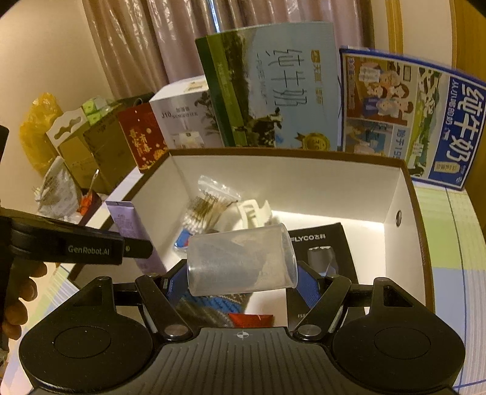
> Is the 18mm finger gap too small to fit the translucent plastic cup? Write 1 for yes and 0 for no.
1
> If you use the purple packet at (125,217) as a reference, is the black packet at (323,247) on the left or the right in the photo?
Right.
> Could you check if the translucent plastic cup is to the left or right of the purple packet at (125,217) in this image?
Right.
